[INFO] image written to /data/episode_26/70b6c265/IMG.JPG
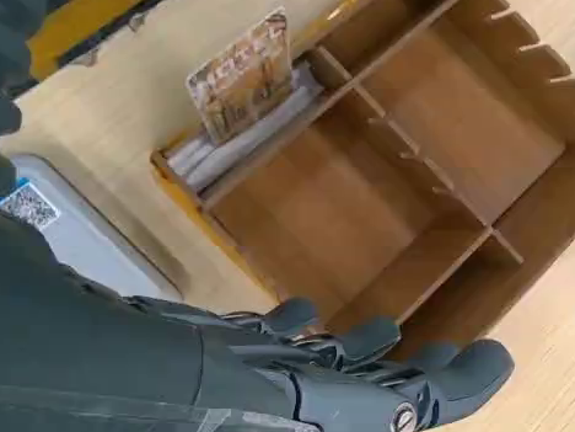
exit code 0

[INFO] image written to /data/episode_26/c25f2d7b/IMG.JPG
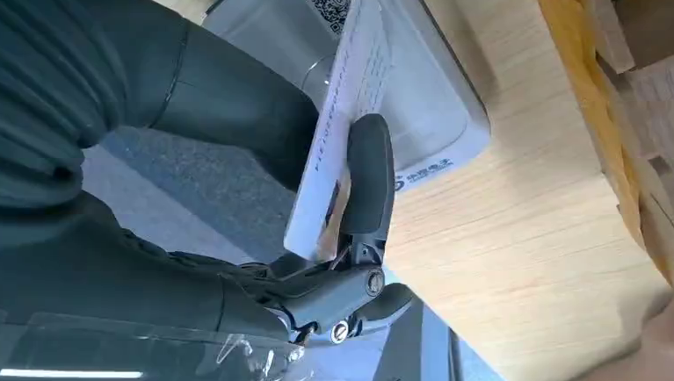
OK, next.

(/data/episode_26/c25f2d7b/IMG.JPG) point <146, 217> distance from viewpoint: 169 centimetres
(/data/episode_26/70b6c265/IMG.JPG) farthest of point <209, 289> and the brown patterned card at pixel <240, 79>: Point <209, 289>
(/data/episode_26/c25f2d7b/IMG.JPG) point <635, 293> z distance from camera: 31 centimetres
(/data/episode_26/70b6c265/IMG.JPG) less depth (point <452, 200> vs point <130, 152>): Point <452, 200>
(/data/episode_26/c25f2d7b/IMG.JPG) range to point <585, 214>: 25 centimetres
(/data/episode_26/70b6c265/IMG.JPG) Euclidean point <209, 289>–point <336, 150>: 12 centimetres
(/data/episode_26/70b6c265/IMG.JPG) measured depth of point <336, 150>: 32 centimetres
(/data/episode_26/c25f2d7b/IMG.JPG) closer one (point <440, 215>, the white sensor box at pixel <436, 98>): The white sensor box at pixel <436, 98>
